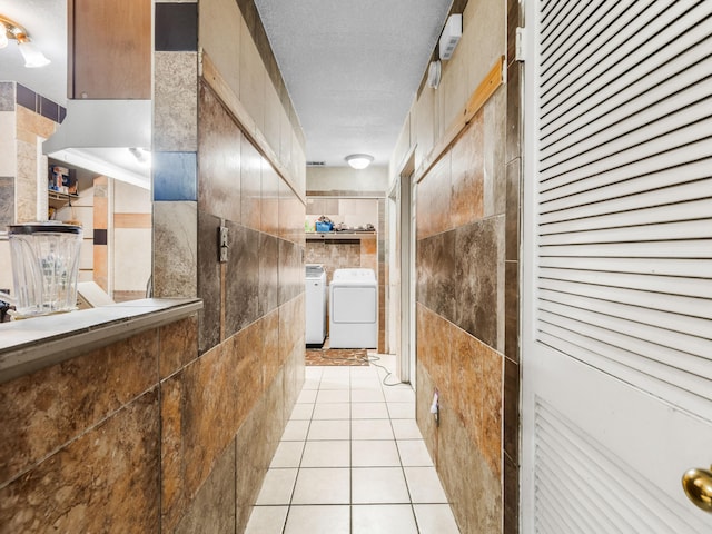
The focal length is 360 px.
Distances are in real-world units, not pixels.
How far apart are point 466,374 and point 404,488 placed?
85 centimetres

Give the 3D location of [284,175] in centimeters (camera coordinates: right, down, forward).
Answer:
(-47, -61, 236)

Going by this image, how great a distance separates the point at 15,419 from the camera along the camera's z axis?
498 millimetres

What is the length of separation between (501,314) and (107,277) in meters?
1.54

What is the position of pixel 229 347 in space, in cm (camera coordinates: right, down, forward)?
(-47, 30, 134)

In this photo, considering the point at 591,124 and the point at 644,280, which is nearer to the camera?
the point at 644,280

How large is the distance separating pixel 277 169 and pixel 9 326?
173 centimetres

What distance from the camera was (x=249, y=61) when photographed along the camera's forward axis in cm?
160

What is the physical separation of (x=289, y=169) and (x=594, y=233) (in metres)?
2.24

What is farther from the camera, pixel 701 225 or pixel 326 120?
pixel 326 120

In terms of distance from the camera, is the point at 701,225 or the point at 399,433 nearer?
the point at 701,225

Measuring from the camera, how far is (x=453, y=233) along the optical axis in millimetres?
1658

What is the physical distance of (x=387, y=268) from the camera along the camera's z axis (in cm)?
473

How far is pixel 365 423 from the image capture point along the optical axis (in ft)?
8.61

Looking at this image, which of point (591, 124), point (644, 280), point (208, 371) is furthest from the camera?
point (208, 371)

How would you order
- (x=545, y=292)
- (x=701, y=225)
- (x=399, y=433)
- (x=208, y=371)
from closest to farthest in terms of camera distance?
1. (x=701, y=225)
2. (x=545, y=292)
3. (x=208, y=371)
4. (x=399, y=433)

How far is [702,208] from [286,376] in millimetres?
2373

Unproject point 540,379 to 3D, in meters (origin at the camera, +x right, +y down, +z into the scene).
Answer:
(0.49, 0.30, 0.95)

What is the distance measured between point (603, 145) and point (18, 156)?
3180 millimetres

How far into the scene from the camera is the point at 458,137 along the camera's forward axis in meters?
1.59

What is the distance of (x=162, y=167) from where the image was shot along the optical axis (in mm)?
1072

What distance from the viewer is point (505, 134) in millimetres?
1137

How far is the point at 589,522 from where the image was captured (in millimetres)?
750
